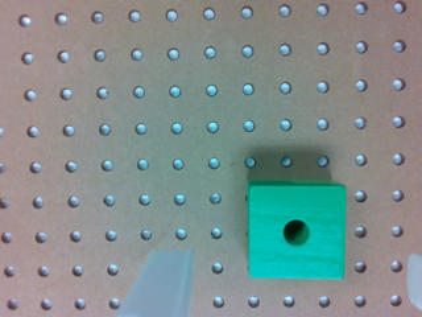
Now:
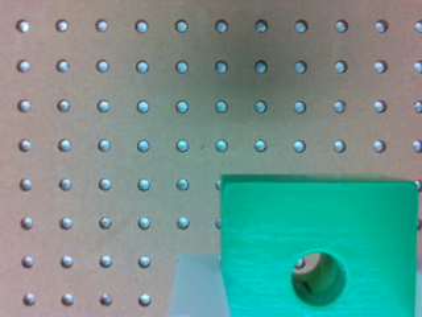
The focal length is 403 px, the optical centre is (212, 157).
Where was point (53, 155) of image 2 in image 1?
[97, 174]
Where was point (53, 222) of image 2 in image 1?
[99, 235]
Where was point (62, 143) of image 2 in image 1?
[105, 163]
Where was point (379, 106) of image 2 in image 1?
[397, 121]
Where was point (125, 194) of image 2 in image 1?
[163, 208]
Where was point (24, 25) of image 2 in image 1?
[64, 56]
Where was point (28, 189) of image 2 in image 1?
[76, 206]
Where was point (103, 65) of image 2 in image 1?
[139, 91]
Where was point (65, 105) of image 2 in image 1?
[106, 128]
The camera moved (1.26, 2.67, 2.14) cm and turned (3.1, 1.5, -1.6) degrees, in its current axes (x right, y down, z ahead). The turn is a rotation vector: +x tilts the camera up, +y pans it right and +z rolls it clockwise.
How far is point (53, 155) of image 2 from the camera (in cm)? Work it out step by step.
Same point in image 1: (97, 174)
Lens distortion: small
Without the rotation = (97, 174) rotated by (-3.1, -1.5, 1.6) degrees = (84, 193)
Parallax in y = 193 - 155 = 38 px
Pixels from centre = 193 - 157 = 36 px
Depth = (focal length · move down - pixels from centre · move ahead) / parallax = (403 · 2.67 - 36 · 2.14) / 38 = (1076.01 - 77.04) / 38 = 998.97 / 38 = 26.3 cm
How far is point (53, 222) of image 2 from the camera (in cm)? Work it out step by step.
Same point in image 1: (99, 235)
Lens distortion: small
Without the rotation = (99, 235) rotated by (-3.1, -1.5, 1.6) degrees = (84, 255)
Parallax in y = 255 - 222 = 33 px
Pixels from centre = 255 - 157 = 98 px
Depth = (focal length · move down - pixels from centre · move ahead) / parallax = (403 · 2.67 - 98 · 2.14) / 33 = (1076.01 - 209.72) / 33 = 866.29 / 33 = 26.3 cm
